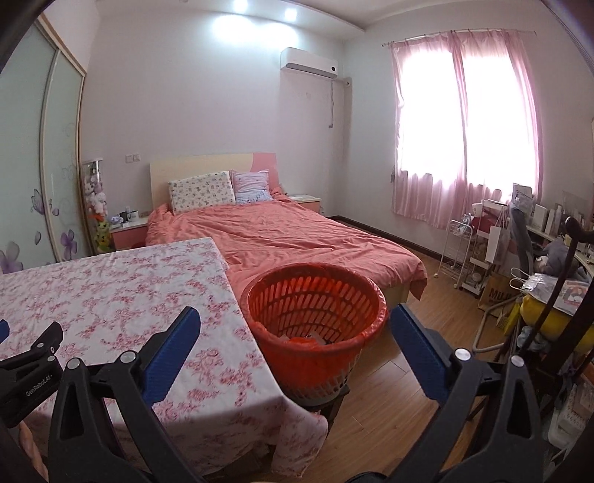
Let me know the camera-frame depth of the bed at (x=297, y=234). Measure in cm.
about 151.3 centimeters
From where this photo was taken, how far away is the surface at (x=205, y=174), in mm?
about 2237 millimeters
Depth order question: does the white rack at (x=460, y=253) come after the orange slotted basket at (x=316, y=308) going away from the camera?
yep
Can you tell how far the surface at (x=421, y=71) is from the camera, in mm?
about 1746 millimeters
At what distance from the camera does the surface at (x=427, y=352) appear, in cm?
about 7.4 centimeters
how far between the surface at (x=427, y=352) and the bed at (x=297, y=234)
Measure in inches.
about 56.8 inches
